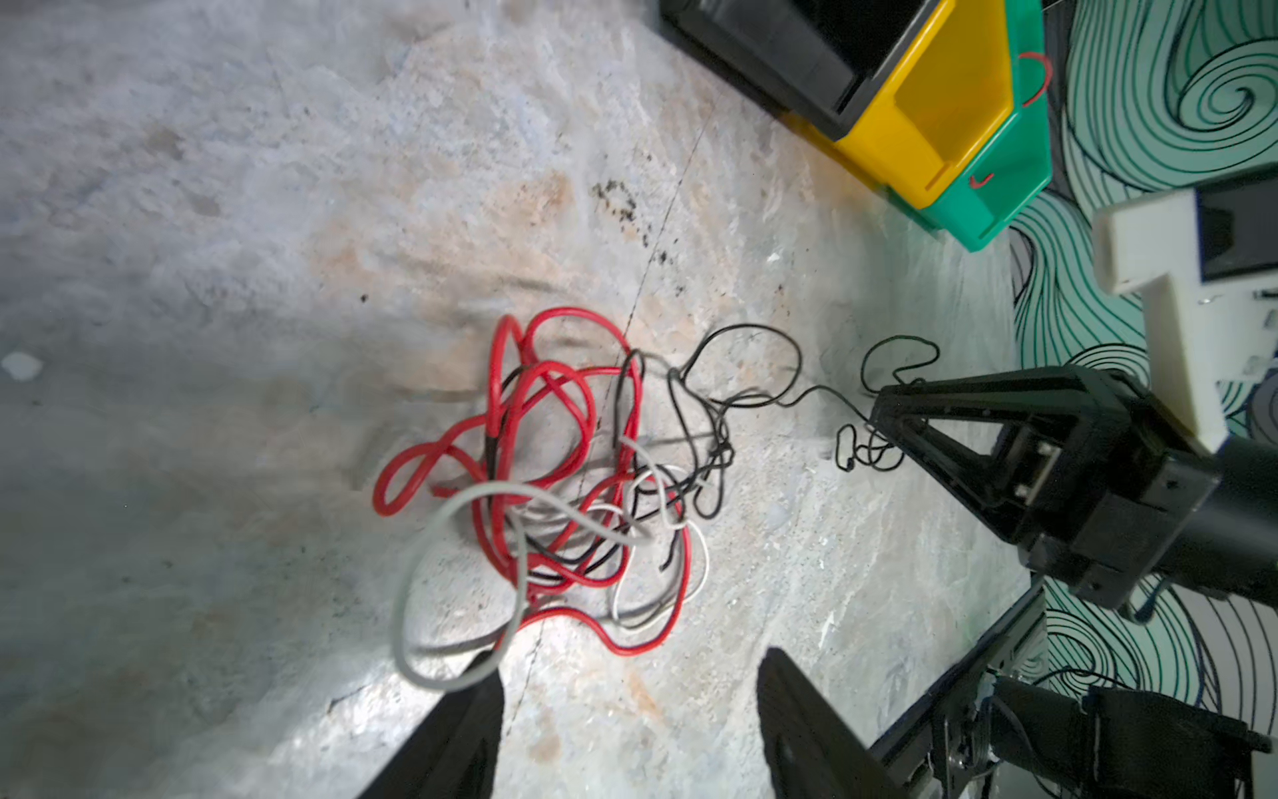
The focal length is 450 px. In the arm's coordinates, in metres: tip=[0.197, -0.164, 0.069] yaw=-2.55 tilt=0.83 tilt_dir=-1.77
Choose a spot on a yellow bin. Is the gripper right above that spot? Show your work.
Yellow bin: at (938, 109)
Where the gripper would land: (512, 600)
Offset right in the picture ≈ 0.287 m
Offset up in the picture ≈ 0.259 m
Picture right, in the arm's axes = (cos(yaw), sin(yaw)) = (cos(-2.55), sin(-2.55)) = (-0.830, -0.558)
Picture up, in the arm's axes = (-sin(yaw), cos(yaw)) = (0.558, -0.830)
Move = offset right · picture right + offset up · picture up = 0.287 · (-0.830, -0.558) + 0.259 · (0.558, -0.830) = (-0.094, -0.375) m
Target = tip + move = (0.197, -0.164) + (-0.094, -0.375) = (0.103, -0.539) m
Length of the move = √((-0.094)² + (-0.375)²) = 0.387 m
Lined up (within 0.02 m)? 0.387 ≥ 0.02, so no
